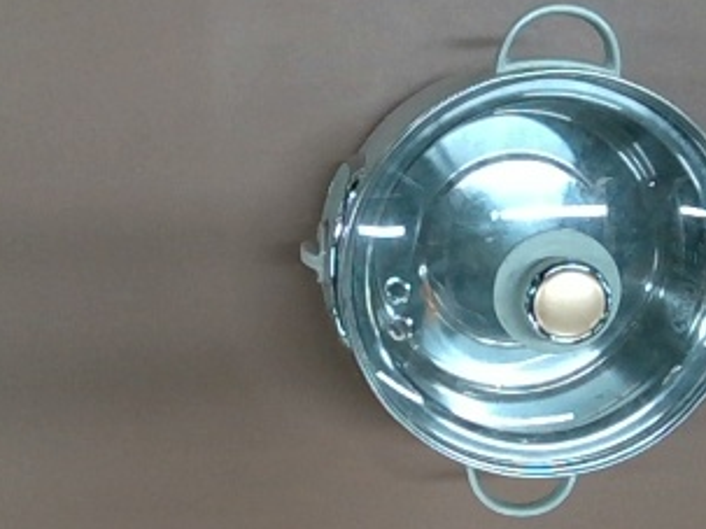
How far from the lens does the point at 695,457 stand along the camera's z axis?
68.5 centimetres

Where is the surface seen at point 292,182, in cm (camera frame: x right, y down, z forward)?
(-4.3, -5.8, 64.3)

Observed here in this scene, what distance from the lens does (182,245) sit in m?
0.649

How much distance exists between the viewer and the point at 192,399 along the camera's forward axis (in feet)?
2.198

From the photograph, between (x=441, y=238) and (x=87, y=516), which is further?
(x=87, y=516)

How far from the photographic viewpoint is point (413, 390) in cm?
54.8

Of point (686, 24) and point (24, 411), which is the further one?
point (24, 411)

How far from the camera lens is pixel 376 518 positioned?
689 millimetres

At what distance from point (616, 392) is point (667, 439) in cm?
13.2

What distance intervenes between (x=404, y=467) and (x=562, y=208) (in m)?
0.227

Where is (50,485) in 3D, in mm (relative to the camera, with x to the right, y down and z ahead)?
(-229, 167, 680)

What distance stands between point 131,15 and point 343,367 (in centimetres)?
29.0

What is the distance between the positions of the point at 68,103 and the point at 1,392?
0.219 meters

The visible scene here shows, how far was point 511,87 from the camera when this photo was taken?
1.695 feet

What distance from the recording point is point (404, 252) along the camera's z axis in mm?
594

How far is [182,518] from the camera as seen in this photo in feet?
2.251

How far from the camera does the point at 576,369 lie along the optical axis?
23.60 inches

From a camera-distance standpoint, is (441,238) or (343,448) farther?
(343,448)

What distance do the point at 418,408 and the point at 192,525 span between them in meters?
0.245

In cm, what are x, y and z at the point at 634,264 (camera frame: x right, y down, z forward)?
(19.0, 0.0, 60.4)

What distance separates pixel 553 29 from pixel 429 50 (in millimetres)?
87
